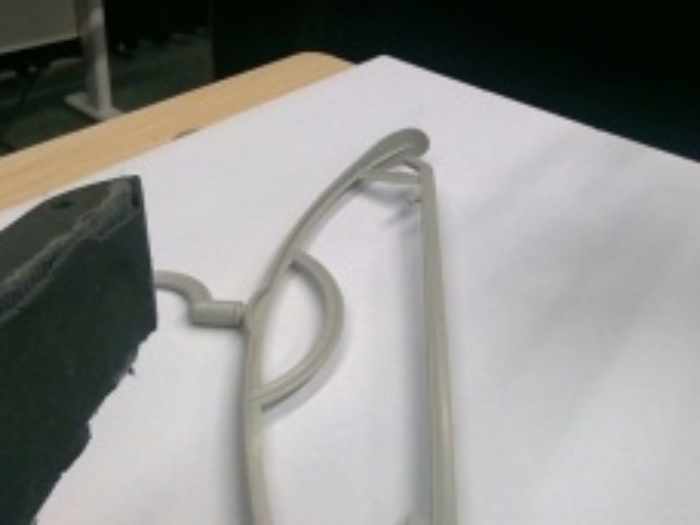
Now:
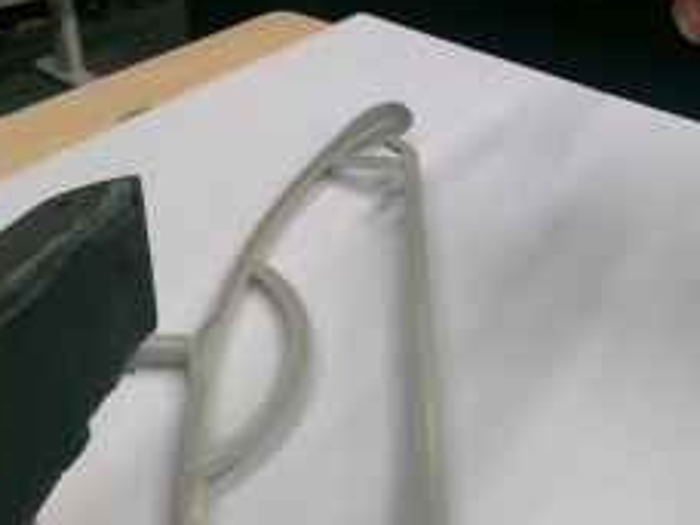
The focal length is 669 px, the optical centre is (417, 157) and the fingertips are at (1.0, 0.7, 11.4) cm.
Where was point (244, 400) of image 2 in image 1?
[289, 354]
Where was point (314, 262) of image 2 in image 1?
[342, 257]
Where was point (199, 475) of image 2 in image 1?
[257, 403]
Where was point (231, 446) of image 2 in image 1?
[281, 384]
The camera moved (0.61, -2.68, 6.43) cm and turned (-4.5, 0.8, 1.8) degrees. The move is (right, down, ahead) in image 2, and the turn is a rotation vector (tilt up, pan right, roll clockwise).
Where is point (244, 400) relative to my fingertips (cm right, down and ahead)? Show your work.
In image 1: (289, 354)
Lens distortion: small
Without the rotation = (289, 354) rotated by (4.5, -0.8, -1.8) degrees = (287, 302)
Disparity in y = 302 − 400 = -98 px
Pixels from centre = 302 − 157 = 145 px
Depth = (focal length × move down − pixels from centre × move ahead) / disparity = (669 × (-2.68) − 145 × 6.43) / (-98) = (-1792.92 − 932.35) / (-98) = -2725.27 / (-98) = 27.8 cm
Right of the camera ≈ -7.3 cm
Down from the camera ≈ 10.2 cm
From the fingertips = (right, down, depth) − fingertips = (-7.3, 10.2, 27.8) − (1.0, 0.7, 11.4) = (-8.3, 9.5, 16.4) cm
If I closed now, would that point be between the fingertips? no
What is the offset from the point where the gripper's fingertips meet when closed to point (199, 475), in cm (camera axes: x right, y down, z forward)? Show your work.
In image 1: (257, 403)
Lens distortion: small
Without the rotation = (257, 403) rotated by (4.5, -0.8, -1.8) degrees = (258, 351)
Disparity in y = 351 − 475 = -124 px
Pixels from centre = 351 − 157 = 194 px
Depth = (focal length × move down − pixels from centre × move ahead) / disparity = (669 × (-2.68) − 194 × 6.43) / (-124) = (-1792.92 − 1247.42) / (-124) = -3040.34 / (-124) = 24.5 cm
Right of the camera ≈ -8.1 cm
Down from the camera ≈ 11.8 cm
From the fingertips = (right, down, depth) − fingertips = (-8.1, 11.8, 24.5) − (1.0, 0.7, 11.4) = (-9.1, 11.1, 13.1) cm
If I closed now, would that point be between the fingertips? no
